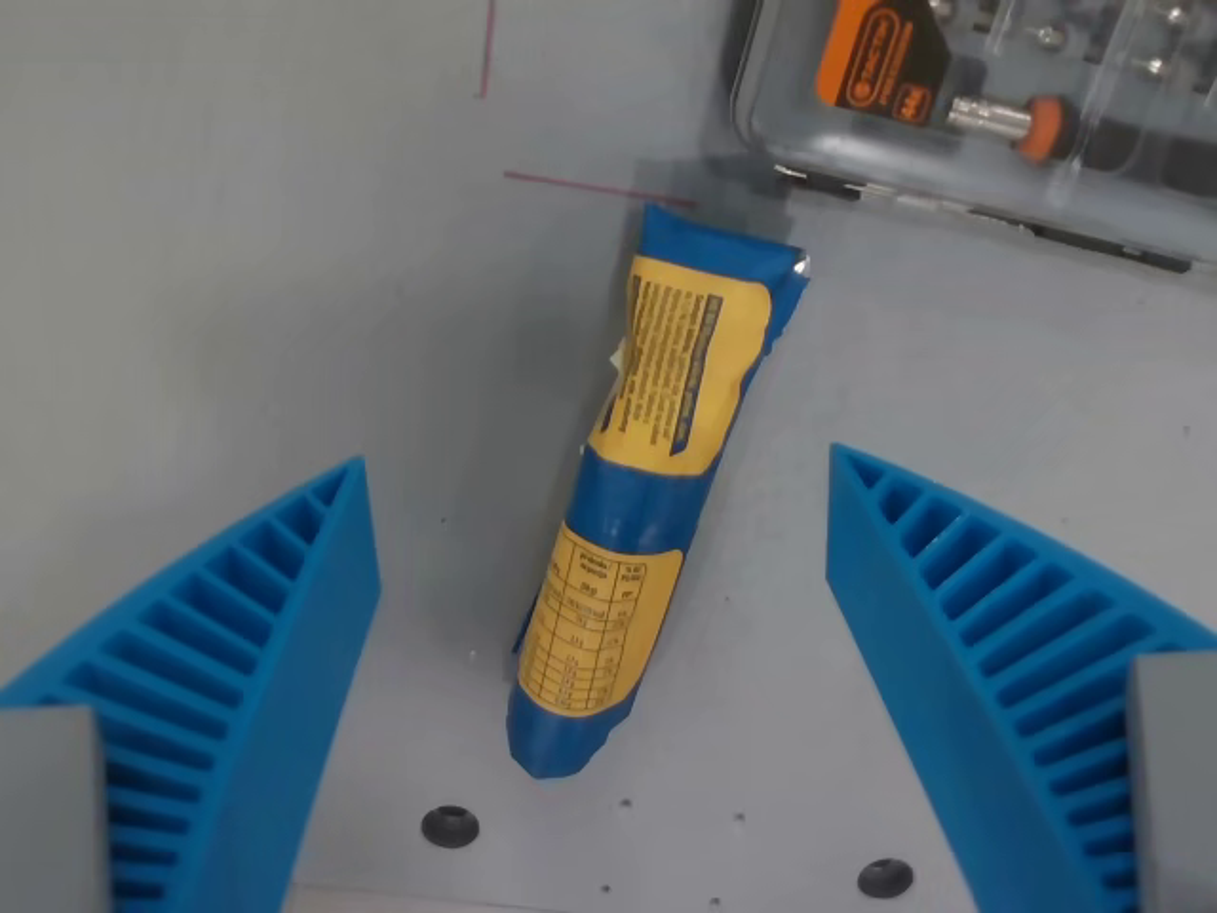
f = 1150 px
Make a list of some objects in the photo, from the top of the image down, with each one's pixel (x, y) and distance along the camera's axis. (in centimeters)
- clear plastic tool case: [1079, 122]; 24.6 cm
- orange black screwdriver: [1044, 130]; 24.6 cm
- blue yellow tube package: [706, 307]; 25.5 cm

